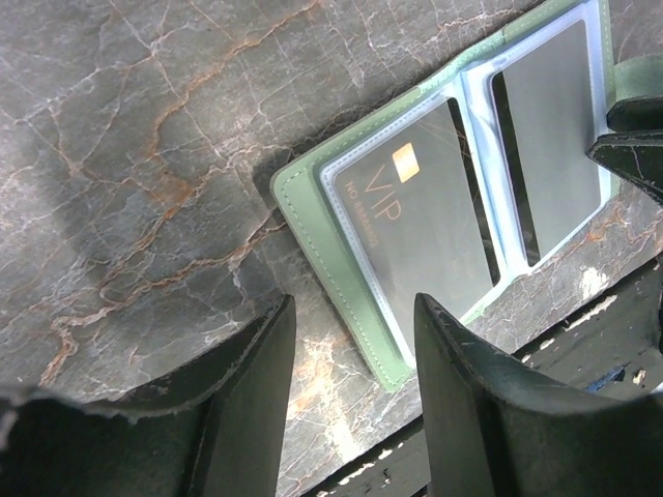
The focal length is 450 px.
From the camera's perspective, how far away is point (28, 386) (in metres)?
0.124

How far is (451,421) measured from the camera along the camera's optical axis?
0.086m

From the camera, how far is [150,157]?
0.120m

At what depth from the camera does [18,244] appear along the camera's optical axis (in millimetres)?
113

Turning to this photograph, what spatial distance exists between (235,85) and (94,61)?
0.034 meters

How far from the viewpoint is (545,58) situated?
16.2 cm

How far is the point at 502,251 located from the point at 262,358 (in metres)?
0.127

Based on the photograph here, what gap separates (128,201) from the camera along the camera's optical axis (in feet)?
0.398

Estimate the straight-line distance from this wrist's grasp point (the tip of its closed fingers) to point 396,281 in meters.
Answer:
0.021

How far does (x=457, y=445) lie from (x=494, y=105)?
0.122 m

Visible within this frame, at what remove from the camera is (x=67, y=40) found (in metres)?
0.105

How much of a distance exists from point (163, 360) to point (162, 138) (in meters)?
0.067

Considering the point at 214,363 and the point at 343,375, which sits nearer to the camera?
the point at 214,363

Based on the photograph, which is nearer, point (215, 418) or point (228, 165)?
point (215, 418)

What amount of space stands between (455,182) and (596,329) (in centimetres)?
16.6

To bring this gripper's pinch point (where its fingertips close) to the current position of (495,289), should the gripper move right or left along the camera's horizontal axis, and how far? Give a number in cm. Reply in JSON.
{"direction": "right", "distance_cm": 6.4}

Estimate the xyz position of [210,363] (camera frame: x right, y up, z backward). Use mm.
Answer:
(-24, -23, -91)

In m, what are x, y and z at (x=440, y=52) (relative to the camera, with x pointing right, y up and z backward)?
(0.037, 0.067, -0.150)

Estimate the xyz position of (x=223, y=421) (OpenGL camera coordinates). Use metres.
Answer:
(-0.016, -0.026, -0.068)

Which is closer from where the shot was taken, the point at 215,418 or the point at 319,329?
the point at 215,418

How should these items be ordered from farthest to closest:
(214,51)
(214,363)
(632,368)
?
(632,368) → (214,51) → (214,363)

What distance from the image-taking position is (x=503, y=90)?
0.157 meters

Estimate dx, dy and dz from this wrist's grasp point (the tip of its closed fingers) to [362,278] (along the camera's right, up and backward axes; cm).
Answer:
(0.3, 0.9, -0.6)

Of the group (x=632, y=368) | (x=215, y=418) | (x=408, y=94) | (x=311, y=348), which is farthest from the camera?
(x=632, y=368)

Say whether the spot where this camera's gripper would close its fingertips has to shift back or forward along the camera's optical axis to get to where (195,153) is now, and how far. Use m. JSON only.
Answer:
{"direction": "back", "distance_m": 0.024}

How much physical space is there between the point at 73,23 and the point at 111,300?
6.9cm

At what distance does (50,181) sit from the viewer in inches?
4.41
